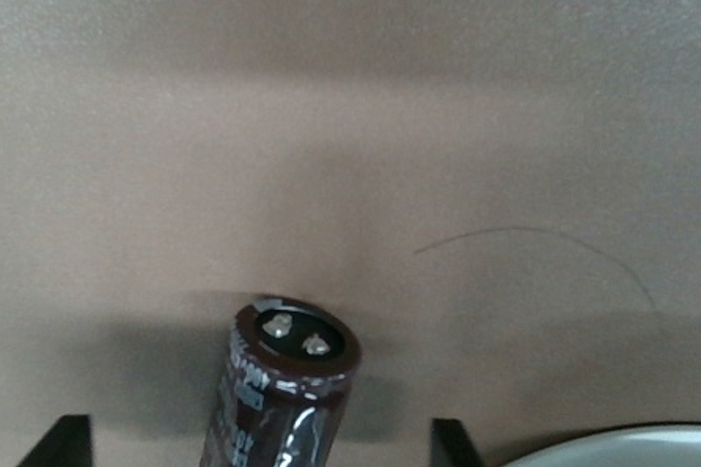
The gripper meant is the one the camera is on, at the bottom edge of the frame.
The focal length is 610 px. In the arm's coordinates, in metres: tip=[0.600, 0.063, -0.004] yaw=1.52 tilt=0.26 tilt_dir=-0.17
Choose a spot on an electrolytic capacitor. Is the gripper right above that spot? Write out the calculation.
Electrolytic capacitor: pixel (280, 447)
Spot straight below the gripper: (260, 454)
Error right in the picture ≈ 0.008 m
Error up in the picture ≈ 0.023 m
Picture right, in the arm's axes = (cos(yaw), sin(yaw)) = (cos(1.52), sin(1.52)) = (0.051, 0.999)
Picture up, in the arm's axes = (-sin(yaw), cos(yaw)) = (-0.999, 0.051)
Move = error right × picture right + error up × picture up = 0.008 × (0.051, 0.999) + 0.023 × (-0.999, 0.051) = (-0.023, 0.009) m
Goal = tip + move = (0.600, 0.063) + (-0.023, 0.009) = (0.577, 0.072) m
Length of the move = √((-0.023)² + 0.009²) = 0.025 m
Lined up (within 0.02 m)? 0.025 ≥ 0.02, so no
